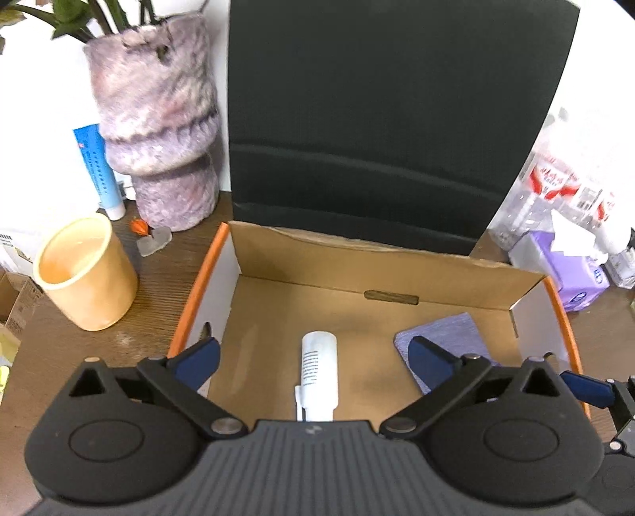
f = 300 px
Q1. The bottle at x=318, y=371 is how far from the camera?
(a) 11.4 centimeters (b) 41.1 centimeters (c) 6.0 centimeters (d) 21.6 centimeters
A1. (d)

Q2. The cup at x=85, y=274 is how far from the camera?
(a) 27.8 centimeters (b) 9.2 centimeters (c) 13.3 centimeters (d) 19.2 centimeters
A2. (d)

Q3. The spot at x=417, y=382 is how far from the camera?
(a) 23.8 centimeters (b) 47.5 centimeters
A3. (a)

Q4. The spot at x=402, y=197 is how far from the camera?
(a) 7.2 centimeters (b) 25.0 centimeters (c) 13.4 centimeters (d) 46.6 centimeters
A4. (b)

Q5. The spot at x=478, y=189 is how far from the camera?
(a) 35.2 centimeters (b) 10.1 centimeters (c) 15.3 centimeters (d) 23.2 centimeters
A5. (d)

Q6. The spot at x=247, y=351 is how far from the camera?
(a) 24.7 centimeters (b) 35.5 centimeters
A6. (a)

